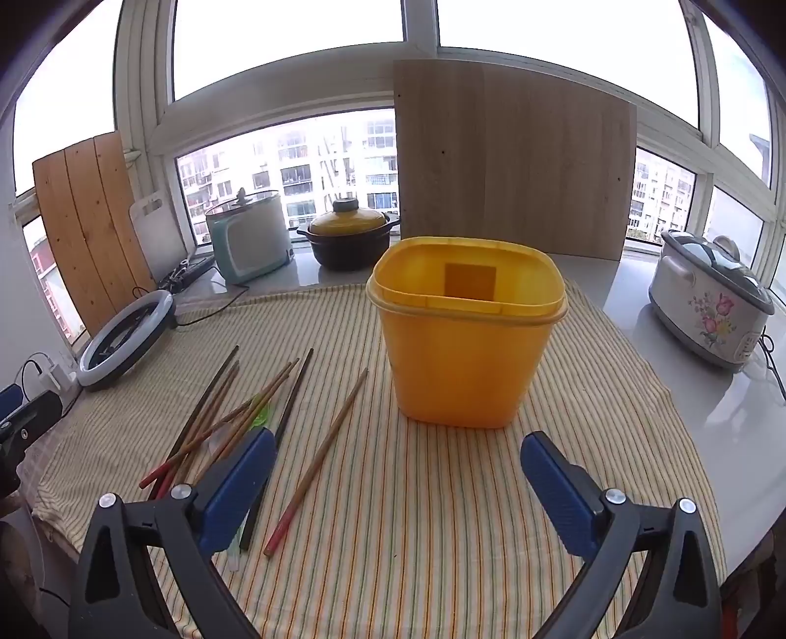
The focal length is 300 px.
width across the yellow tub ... 11.5 centimetres
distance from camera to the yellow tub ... 17.6 centimetres
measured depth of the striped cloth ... 19.8 centimetres
